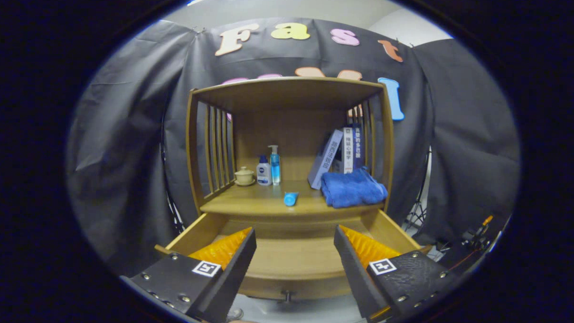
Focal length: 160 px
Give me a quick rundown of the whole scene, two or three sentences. A wooden cabinet with slatted sides stands in front of dark curtains that have colorful letters stuck on them. Its shelf holds bottles, a small lidded pot, some upright books or binders and a blue towel. The drawer below is pulled open, and two gripper jaws with orange inner pads reach in from the bottom of the view.
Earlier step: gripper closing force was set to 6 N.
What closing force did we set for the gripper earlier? The gripper closing force was set to 6 N.
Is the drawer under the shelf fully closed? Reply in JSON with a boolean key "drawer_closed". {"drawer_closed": false}
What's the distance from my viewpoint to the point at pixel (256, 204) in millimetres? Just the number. 428
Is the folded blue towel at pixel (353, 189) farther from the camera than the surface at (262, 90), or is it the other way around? surface at (262, 90)
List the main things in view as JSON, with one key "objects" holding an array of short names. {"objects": ["wooden cabinet", "open drawer", "blue towel", "books or binders", "pump bottle", "white bottle with dark cap", "small lidded pot", "small blue item", "gripper jaws", "dark curtain", "colorful letters"]}
